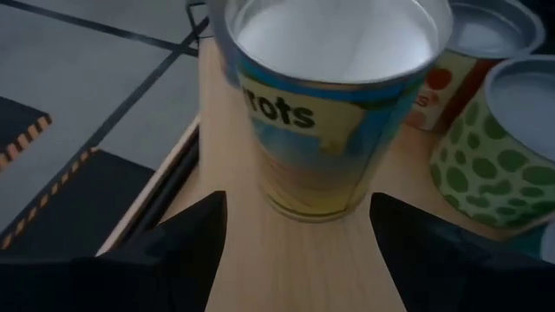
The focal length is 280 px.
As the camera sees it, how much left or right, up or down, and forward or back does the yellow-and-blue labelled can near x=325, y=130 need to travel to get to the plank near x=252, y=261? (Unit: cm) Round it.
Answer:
left 3; down 6; forward 6
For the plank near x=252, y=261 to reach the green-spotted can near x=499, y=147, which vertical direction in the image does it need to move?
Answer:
up
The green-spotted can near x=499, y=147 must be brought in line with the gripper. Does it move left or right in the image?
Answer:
left
